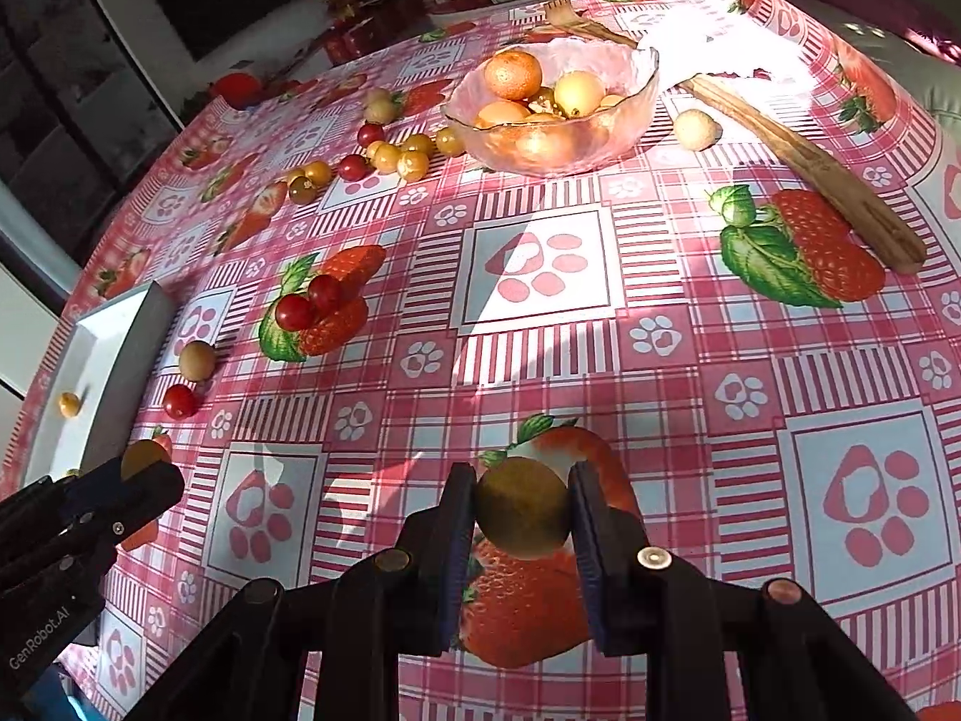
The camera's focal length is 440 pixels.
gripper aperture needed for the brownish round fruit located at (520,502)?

roughly 0.027 meters

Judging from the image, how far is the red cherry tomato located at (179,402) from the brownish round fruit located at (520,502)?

0.227 meters

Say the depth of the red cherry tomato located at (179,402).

0.204 meters.

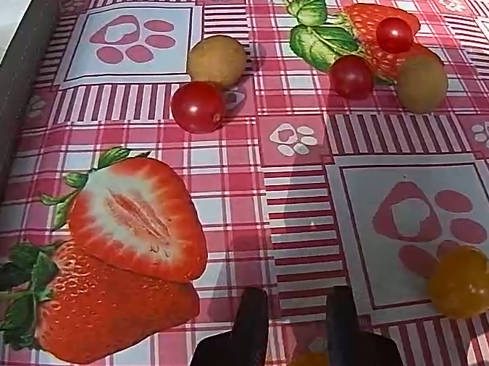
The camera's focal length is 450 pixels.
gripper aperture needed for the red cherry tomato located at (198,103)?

roughly 0.022 meters

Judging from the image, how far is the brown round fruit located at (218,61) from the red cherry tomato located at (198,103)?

0.026 meters

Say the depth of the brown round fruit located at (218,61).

0.187 meters.

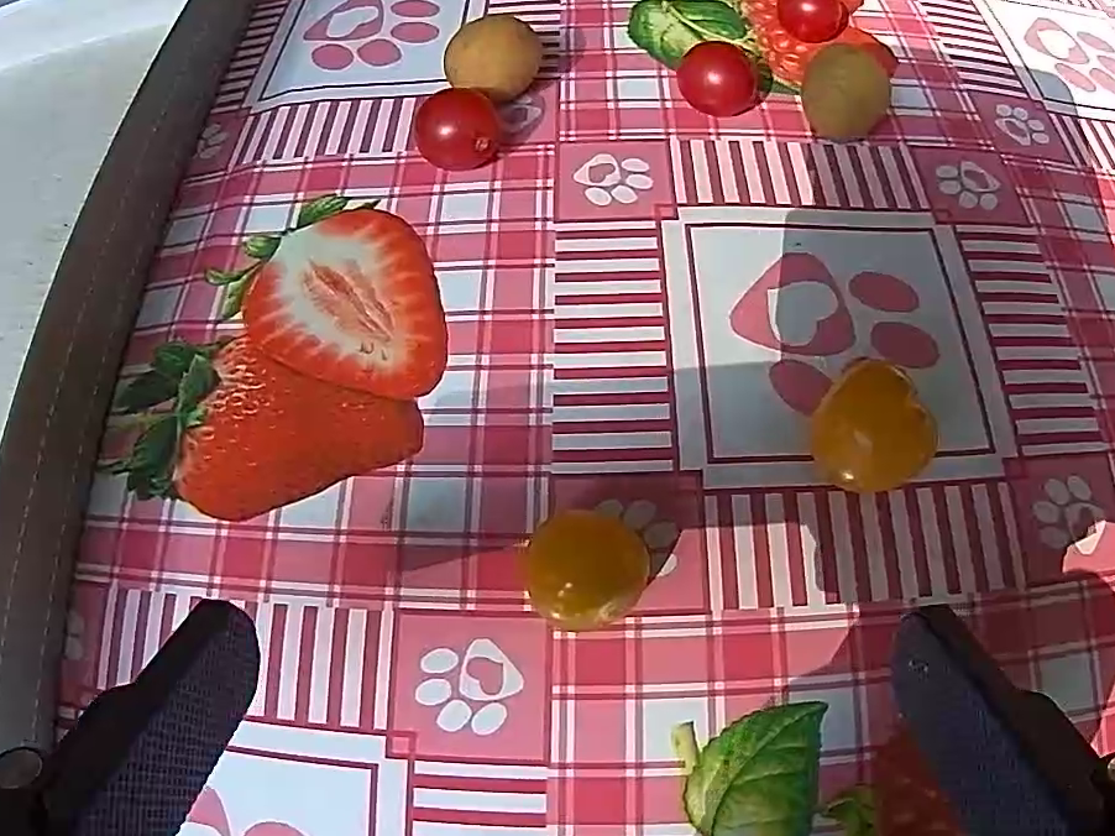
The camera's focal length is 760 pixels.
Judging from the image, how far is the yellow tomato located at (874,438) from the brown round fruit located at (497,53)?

0.137 meters

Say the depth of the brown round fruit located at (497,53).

0.189 meters.

